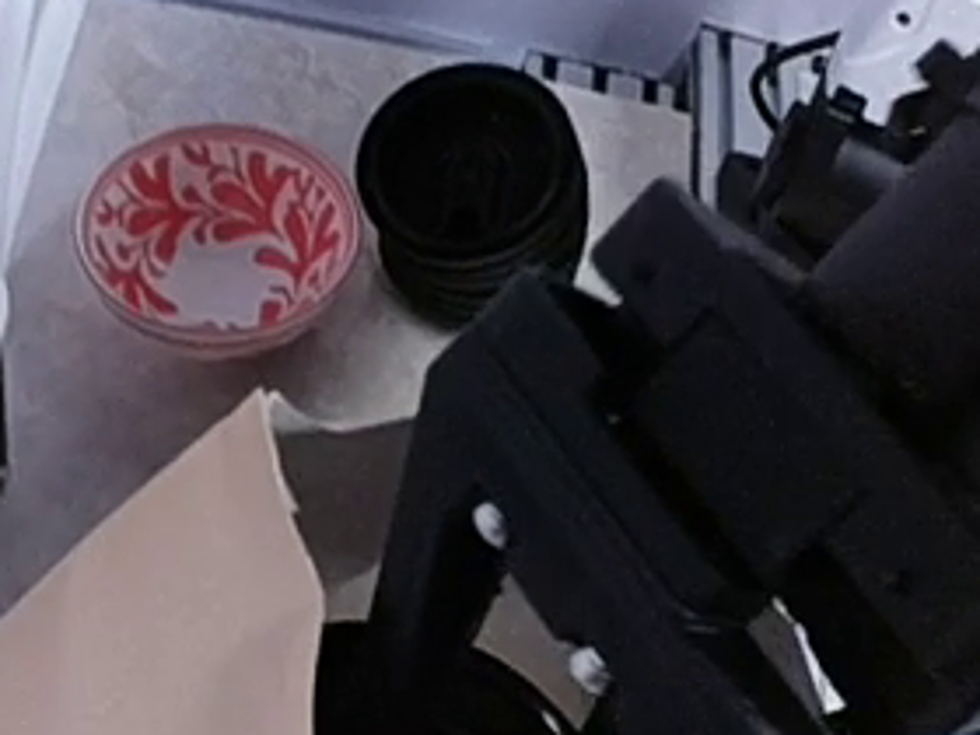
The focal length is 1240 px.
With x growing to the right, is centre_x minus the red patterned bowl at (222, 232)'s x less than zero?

no

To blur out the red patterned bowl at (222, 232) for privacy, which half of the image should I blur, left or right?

left

